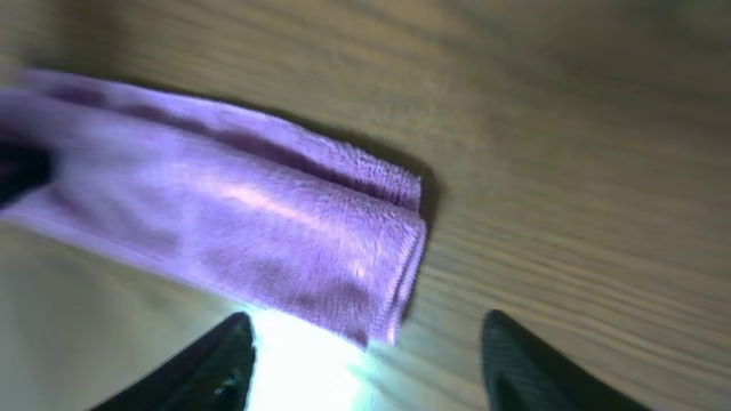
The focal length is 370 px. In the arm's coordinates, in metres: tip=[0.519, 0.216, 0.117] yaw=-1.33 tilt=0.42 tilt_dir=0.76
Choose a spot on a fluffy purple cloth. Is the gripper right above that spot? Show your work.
Fluffy purple cloth: pixel (214, 195)
Where the gripper would land: (407, 255)
Error right in the picture: about -0.113 m
Error up in the picture: about 0.032 m
Picture right, in the arm's axes = (cos(yaw), sin(yaw)) = (cos(-1.33), sin(-1.33)) = (0.238, -0.971)
Picture up, in the arm's axes = (-sin(yaw), cos(yaw)) = (0.971, 0.238)
Move = error right * picture right + error up * picture up = -0.113 * (0.238, -0.971) + 0.032 * (0.971, 0.238) = (0.004, 0.117) m
Target = tip + move = (0.519, 0.216) + (0.004, 0.117) = (0.523, 0.333) m
Distance to move = sqrt(0.004^2 + 0.117^2) = 0.117 m
Lined up (within 0.02 m)? 0.117 >= 0.02, so no
